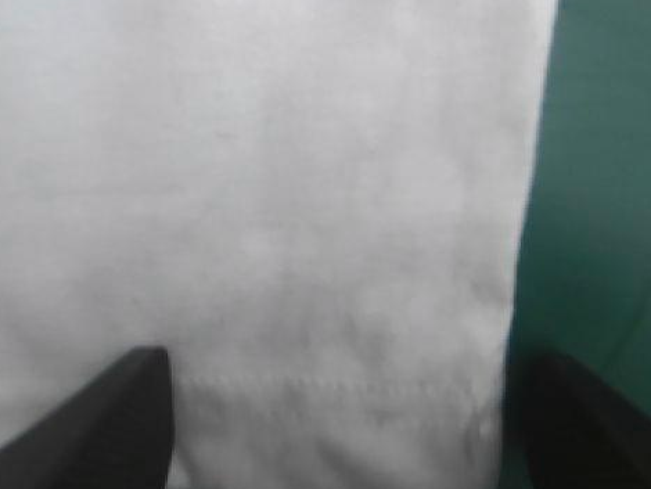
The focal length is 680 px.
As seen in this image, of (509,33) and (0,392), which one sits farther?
(0,392)

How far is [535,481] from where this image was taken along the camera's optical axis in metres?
0.118

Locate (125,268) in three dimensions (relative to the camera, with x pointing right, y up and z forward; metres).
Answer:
(-0.034, -0.004, 0.119)

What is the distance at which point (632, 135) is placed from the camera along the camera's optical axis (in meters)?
0.109

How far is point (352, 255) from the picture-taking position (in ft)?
0.380

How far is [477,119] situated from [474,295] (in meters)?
0.030

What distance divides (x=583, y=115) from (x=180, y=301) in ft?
0.242

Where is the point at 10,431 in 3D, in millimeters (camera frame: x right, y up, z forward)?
(-57, -34, 128)

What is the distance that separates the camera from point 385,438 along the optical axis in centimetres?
12.4

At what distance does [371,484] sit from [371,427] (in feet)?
0.036

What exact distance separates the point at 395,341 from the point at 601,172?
0.146 feet

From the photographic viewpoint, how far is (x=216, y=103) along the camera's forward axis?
0.111 meters

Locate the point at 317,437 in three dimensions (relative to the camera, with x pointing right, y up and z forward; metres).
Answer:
(-0.001, -0.035, 0.125)

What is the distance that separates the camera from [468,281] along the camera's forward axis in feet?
0.381

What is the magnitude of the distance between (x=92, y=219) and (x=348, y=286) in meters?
0.045

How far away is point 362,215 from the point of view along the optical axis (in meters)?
0.114

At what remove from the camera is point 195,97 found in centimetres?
11.0

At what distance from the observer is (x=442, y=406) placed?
0.122 meters

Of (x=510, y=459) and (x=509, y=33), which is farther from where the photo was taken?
(x=510, y=459)
